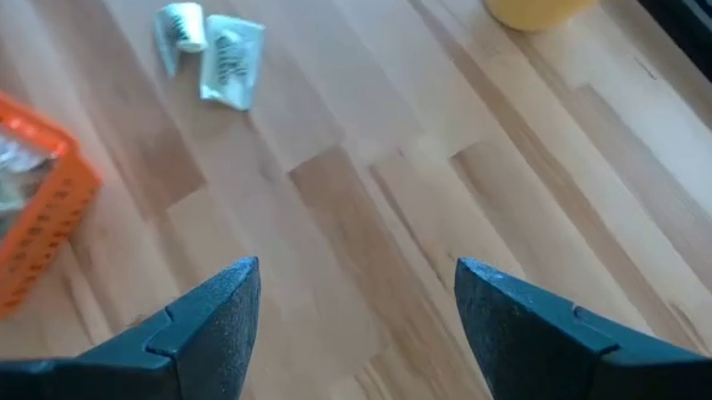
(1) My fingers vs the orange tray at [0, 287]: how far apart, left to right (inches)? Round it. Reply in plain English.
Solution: The lateral move that lines the hand up with the orange tray at [0, 287] is 7 in left.
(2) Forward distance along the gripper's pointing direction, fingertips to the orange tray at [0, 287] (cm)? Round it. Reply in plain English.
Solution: The fingertips would draw level with the orange tray at [0, 287] after a forward move of 7 cm.
